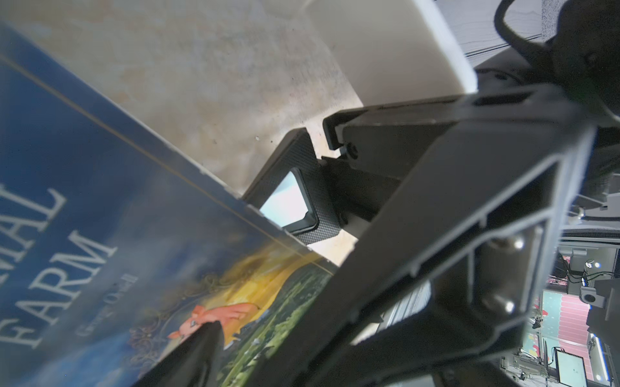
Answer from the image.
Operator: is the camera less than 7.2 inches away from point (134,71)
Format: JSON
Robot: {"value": true}
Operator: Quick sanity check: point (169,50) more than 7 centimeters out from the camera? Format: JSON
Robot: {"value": true}
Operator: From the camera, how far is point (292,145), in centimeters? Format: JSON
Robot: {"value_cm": 10.8}
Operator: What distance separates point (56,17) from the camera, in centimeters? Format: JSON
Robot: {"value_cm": 10.2}
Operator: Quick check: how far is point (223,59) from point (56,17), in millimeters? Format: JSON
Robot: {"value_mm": 81}
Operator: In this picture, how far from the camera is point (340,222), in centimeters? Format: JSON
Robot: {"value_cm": 13.8}
